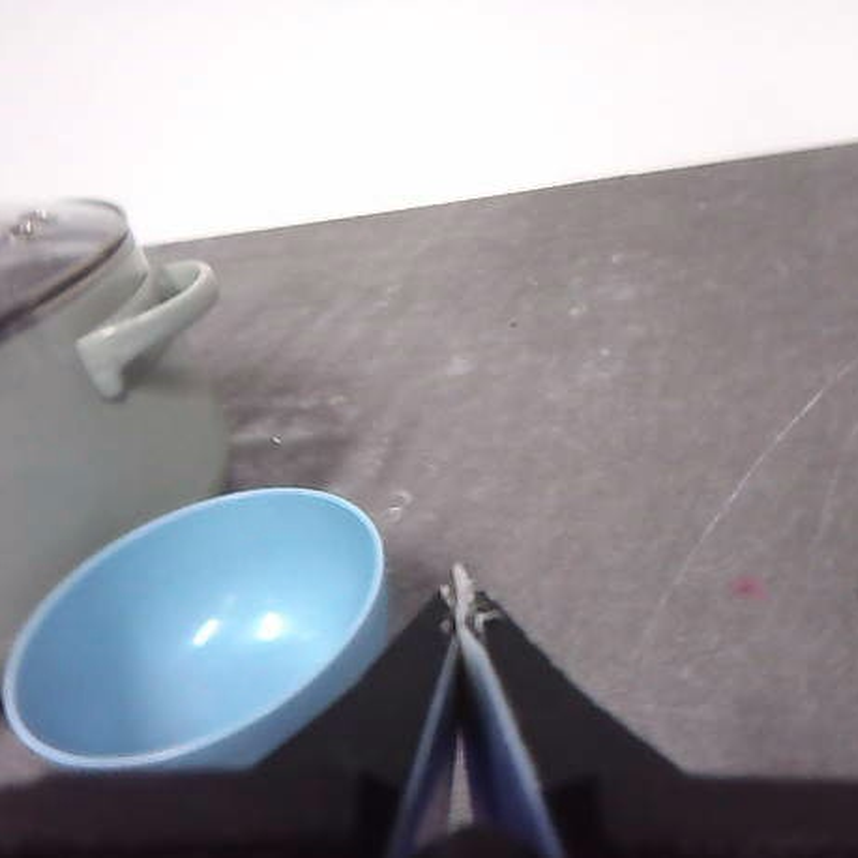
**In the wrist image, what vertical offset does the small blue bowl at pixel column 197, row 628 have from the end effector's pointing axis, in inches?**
4.2 down

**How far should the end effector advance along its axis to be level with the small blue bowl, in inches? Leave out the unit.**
6.2

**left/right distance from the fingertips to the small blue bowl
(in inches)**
3.9 to the left

